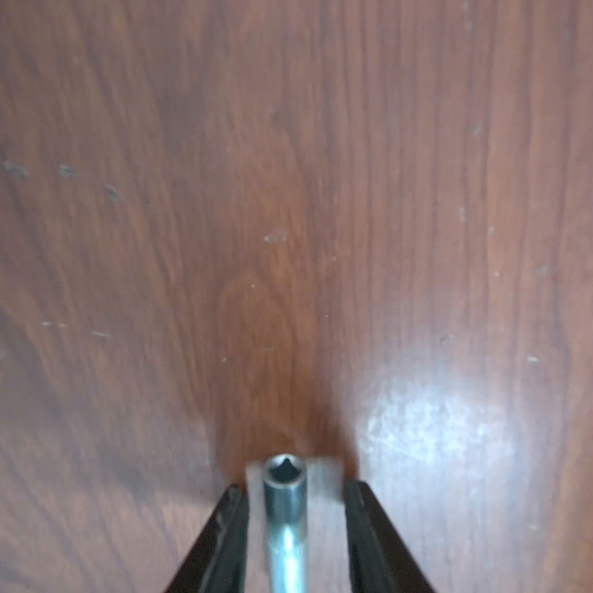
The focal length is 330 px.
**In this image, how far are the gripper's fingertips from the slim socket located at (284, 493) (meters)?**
0.008 m

